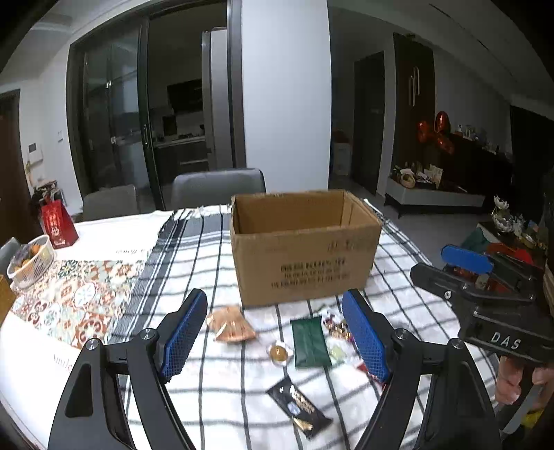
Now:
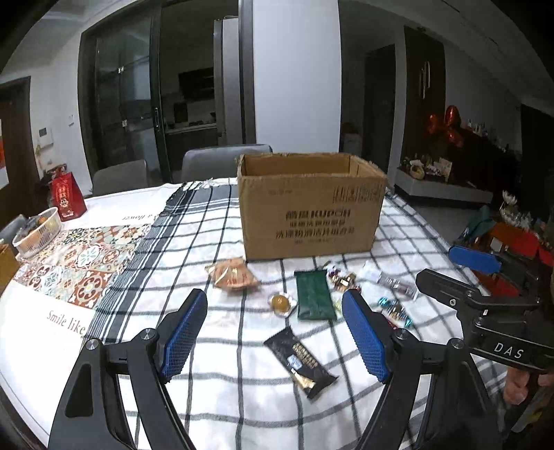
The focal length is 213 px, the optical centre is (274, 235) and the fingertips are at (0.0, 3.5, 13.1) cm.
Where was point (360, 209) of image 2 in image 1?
[355, 257]
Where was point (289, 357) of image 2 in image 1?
[289, 404]
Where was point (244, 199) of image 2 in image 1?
[239, 256]
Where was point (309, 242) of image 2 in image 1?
[304, 289]
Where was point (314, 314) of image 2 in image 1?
[310, 361]
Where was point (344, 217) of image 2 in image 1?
[338, 266]
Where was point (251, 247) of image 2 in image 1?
[247, 296]
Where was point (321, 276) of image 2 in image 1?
[316, 322]
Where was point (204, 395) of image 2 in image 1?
[215, 439]
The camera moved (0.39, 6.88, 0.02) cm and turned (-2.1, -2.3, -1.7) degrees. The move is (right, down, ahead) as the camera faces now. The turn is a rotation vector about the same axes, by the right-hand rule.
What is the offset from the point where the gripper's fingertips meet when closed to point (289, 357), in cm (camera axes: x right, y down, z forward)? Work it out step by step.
In image 1: (289, 404)
Lens distortion: too large to triangulate
Depth by eye: about 21.4 cm
Right of the camera: about 1.8 cm
Down from the camera: about 14.0 cm
Offset = (right, down, depth) - fingertips = (1.8, 14.0, 21.4) - (0.0, 3.5, 13.1) = (1.8, 10.5, 8.3) cm
Between the fingers? no
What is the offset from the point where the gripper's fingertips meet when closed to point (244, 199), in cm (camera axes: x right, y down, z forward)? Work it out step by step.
In image 1: (239, 256)
Lens distortion: small
With the camera's turn undone = (239, 256) rotated by (2.1, 2.3, 1.7) degrees = (247, 247)
Shift in y = 247 - 199 = 48 px
Pixels from centre = 247 - 235 = 12 px
Depth = (focal length * move down - pixels from centre * move ahead) / shift = (213 * 6.88 - 12 * 0.02) / 48 = (1465.44 - 0.24) / 48 = 1465.2 / 48 = 30.5 cm
Right of the camera = (x - centre x) * depth / focal length = (244 - 274) * 30.5 / 213 = -4.3 cm
Down from the camera = (y - centre y) * depth / focal length = (199 - 235) * 30.5 / 213 = -5.2 cm
Offset = (right, down, depth) - fingertips = (-4.3, -5.2, 30.5) - (0.0, 3.5, 13.1) = (-4.3, -8.7, 17.4) cm
Between the fingers? no
